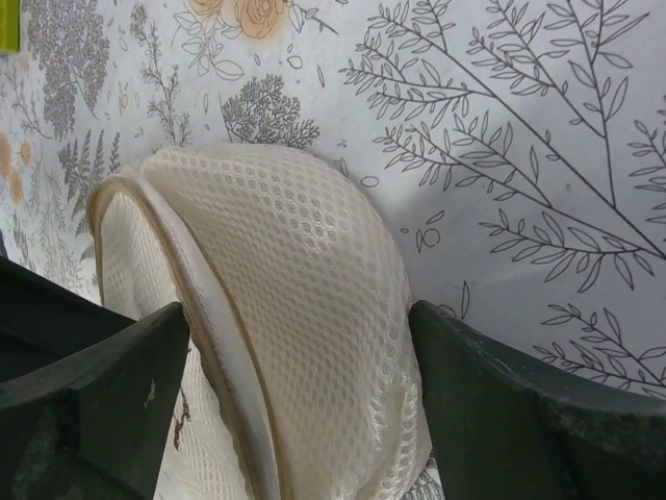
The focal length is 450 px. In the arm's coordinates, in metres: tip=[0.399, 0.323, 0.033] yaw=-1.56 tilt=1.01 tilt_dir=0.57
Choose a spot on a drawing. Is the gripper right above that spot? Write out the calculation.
Drawing: pixel (261, 111)
Spot straight below the gripper: (298, 310)
Error right in the picture ≈ -0.043 m
Error up in the picture ≈ 0.075 m
Picture right, in the arm's axes = (cos(yaw), sin(yaw)) = (cos(-1.56), sin(-1.56)) = (0.011, -1.000)
Picture up, in the arm's axes = (-sin(yaw), cos(yaw)) = (1.000, 0.011)
Move = error right × picture right + error up × picture up = -0.043 × (0.011, -1.000) + 0.075 × (1.000, 0.011) = (0.075, 0.044) m
New position = tip + move = (0.399, 0.323) + (0.075, 0.044) = (0.474, 0.367) m
Length of the move = √(0.075² + 0.044²) = 0.087 m
Lined up (within 0.02 m)? 0.087 ≥ 0.02, so no
